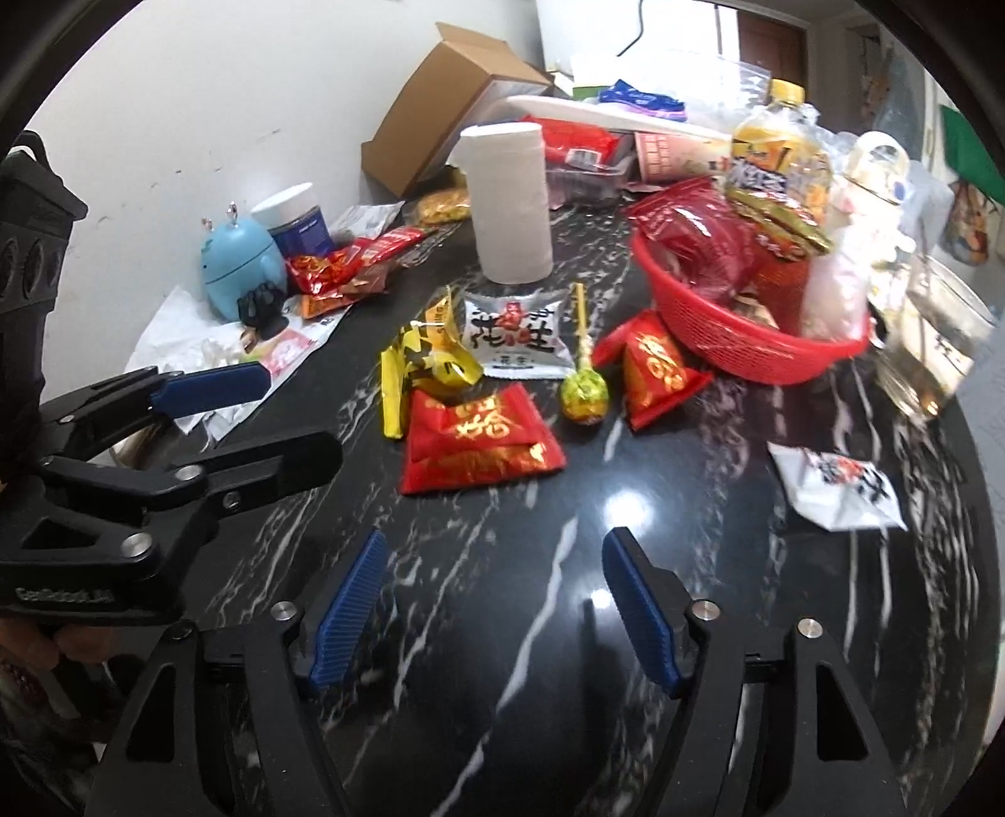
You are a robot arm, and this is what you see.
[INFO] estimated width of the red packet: 1.6 inches.
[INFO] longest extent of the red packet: 2.8 inches.
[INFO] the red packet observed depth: 7.0 inches.
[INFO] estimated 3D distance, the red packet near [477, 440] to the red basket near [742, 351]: 5.9 inches.
